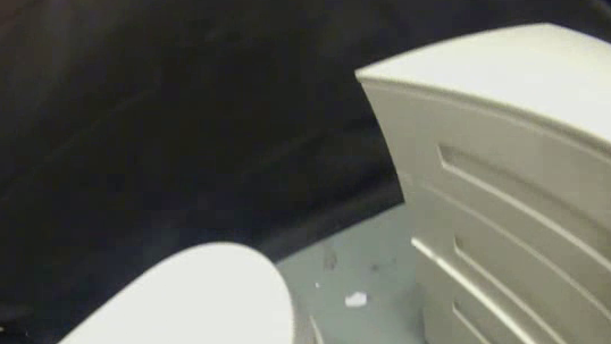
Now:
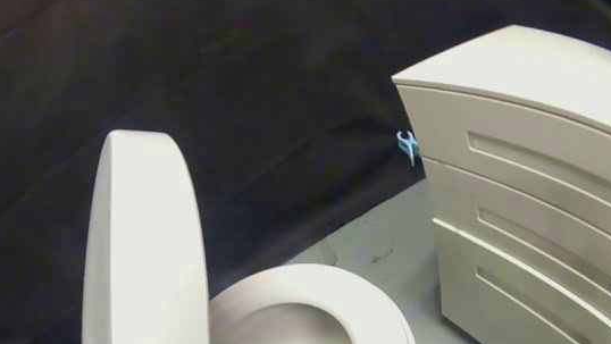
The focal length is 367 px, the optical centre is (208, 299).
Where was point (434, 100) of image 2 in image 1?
[404, 103]
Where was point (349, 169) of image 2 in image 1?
[366, 167]
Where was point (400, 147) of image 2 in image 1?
hidden
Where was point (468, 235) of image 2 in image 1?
[445, 265]
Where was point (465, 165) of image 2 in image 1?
[438, 184]
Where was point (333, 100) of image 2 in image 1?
[351, 93]
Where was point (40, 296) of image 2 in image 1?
[40, 271]
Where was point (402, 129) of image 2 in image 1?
hidden
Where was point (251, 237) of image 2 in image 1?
[252, 229]
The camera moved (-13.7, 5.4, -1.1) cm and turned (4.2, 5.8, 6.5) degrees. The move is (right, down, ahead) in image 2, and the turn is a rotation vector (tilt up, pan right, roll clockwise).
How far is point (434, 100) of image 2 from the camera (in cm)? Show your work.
In image 1: (404, 103)
Lens distortion: too large to triangulate
Depth by eye ≈ 30.2 cm
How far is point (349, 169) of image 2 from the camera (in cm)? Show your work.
In image 1: (366, 167)
Lens distortion: too large to triangulate
Depth by eye ≈ 111.9 cm
